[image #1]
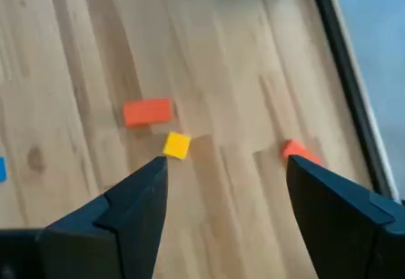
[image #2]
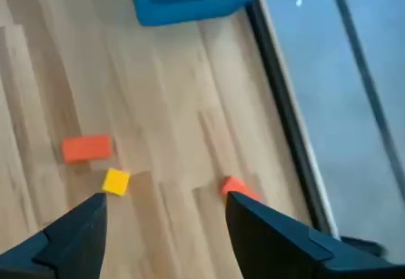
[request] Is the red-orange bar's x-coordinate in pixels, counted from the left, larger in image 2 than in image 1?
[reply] No.
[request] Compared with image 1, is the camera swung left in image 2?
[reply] No.
